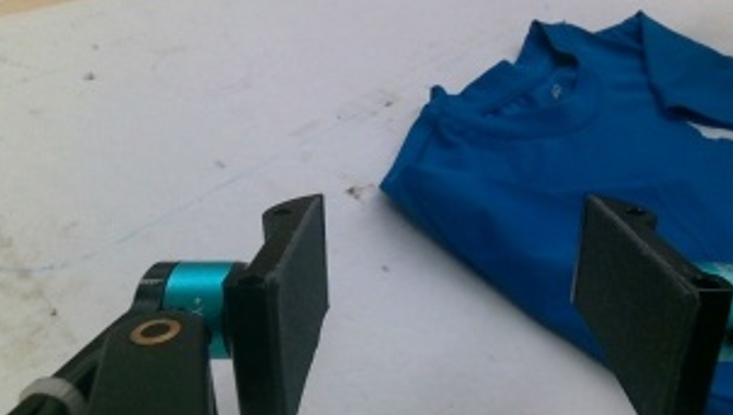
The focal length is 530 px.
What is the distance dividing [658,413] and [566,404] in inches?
3.33

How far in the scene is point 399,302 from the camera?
179 mm

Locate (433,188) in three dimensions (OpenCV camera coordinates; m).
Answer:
(0.025, -0.007, 0.192)

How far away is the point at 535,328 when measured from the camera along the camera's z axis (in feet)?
0.57

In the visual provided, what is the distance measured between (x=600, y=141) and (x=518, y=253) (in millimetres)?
121

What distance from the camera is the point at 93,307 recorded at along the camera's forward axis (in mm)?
171

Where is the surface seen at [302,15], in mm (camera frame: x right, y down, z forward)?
(-42, -126, 356)

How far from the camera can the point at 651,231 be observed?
8.9 cm

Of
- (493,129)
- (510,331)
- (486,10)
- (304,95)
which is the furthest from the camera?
(486,10)

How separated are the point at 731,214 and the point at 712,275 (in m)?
0.19

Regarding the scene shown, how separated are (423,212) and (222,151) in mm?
97

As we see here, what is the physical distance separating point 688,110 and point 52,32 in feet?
1.19

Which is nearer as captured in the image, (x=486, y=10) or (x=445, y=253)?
(x=445, y=253)

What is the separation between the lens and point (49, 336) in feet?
0.53

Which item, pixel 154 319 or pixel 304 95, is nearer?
pixel 154 319

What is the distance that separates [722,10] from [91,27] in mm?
501

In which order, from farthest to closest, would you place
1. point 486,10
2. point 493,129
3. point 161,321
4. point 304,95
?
point 486,10, point 304,95, point 493,129, point 161,321

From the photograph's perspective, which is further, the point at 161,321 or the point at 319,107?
the point at 319,107

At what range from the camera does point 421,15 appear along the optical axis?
1.231 feet

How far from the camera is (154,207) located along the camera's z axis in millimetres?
207

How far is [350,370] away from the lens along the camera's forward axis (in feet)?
0.52

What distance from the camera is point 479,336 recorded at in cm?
17.0

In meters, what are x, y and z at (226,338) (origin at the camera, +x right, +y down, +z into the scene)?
(-0.021, 0.020, 0.080)
